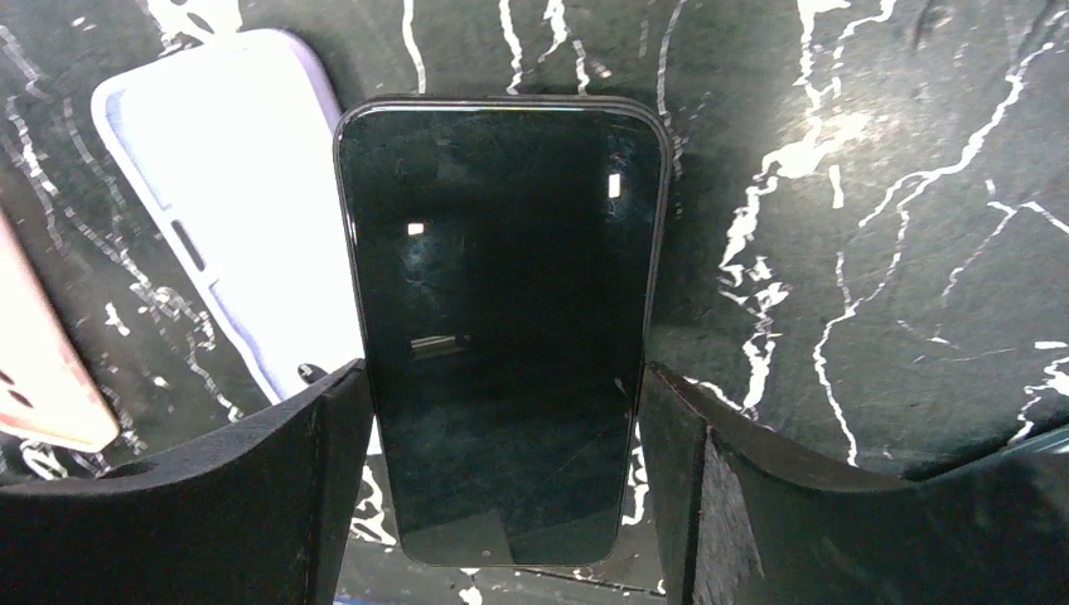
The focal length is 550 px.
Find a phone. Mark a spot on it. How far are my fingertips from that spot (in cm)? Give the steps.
Where the fingertips would meet: at (506, 373), depth ≈ 14.9 cm
Phone: at (502, 189), depth ≈ 12.0 cm
Forward = object depth − fingertip depth = 12.0 − 14.9 = -2.9 cm
Right of the fingertips ≈ 0.1 cm
Down from the fingertips ≈ -4.3 cm
Distance = √(forward² + right² + down²) = √((-2.9)² + 0.1² + (-4.3)²) = 5.2 cm
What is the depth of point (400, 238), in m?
0.12
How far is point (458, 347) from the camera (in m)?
0.14
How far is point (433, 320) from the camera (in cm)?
13.3
